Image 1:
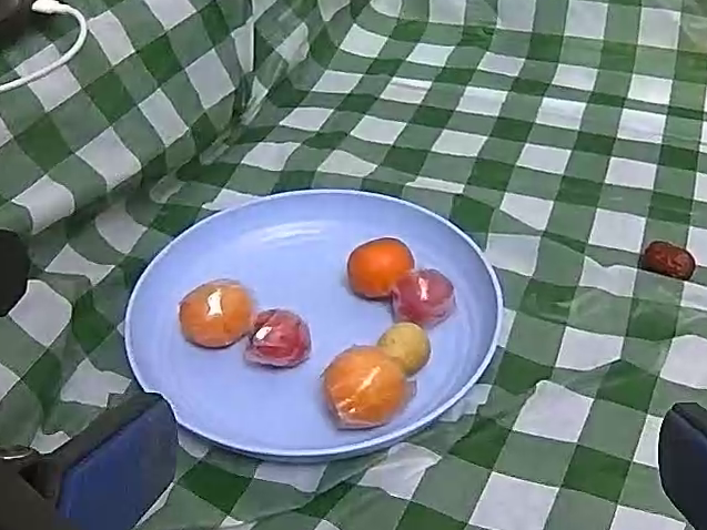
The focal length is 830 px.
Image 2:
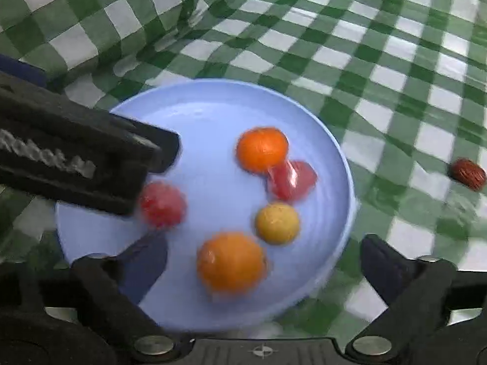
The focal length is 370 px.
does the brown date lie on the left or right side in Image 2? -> right
